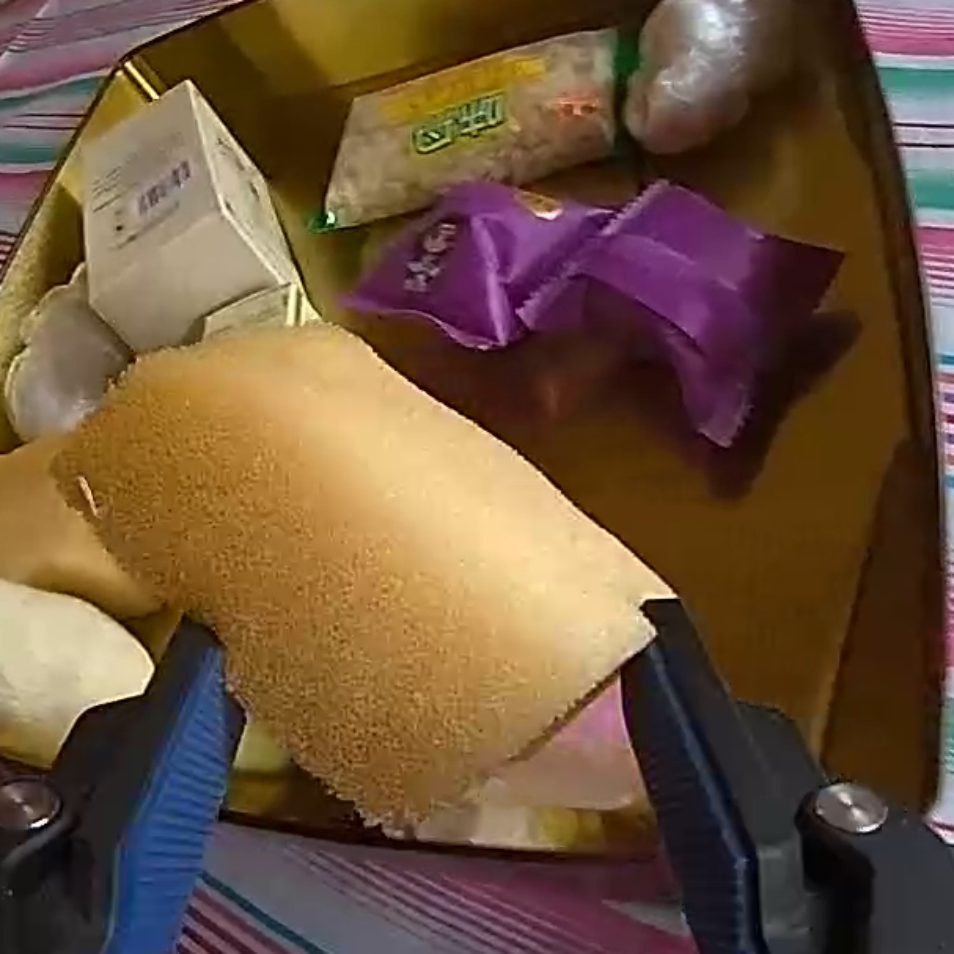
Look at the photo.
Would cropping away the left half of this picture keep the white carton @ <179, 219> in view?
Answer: no
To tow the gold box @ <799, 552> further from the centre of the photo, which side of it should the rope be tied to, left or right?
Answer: right
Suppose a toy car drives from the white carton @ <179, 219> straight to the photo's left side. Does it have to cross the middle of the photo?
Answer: no
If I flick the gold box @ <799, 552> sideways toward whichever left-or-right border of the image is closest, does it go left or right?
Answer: right
